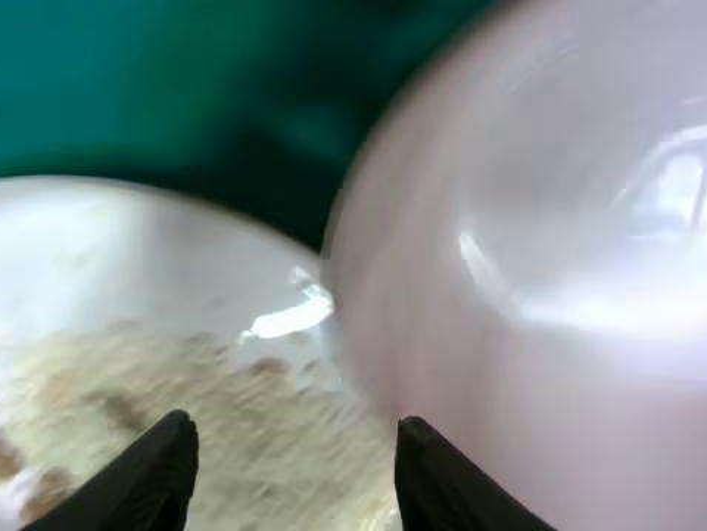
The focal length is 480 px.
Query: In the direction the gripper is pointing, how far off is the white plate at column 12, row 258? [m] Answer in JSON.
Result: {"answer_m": 0.042}
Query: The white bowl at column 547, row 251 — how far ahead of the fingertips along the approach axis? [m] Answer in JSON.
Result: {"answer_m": 0.033}
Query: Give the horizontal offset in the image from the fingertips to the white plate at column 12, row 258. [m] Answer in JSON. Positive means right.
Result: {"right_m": -0.074}
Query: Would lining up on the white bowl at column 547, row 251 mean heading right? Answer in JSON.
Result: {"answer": true}
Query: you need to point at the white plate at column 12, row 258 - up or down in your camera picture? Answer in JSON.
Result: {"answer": "up"}
